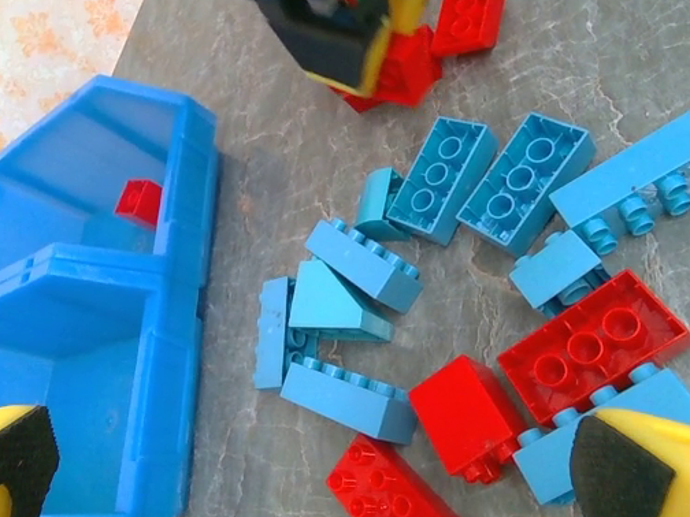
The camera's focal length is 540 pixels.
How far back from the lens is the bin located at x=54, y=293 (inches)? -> It's 13.6 inches away.
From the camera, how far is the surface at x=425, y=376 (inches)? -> Roughly 10.9 inches from the viewpoint.
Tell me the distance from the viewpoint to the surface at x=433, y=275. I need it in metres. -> Roughly 0.294 metres.
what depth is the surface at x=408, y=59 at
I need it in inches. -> The depth is 12.1 inches.
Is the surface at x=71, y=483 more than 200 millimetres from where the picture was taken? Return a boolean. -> true
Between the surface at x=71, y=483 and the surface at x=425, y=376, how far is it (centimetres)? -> The distance is about 30.7 centimetres.
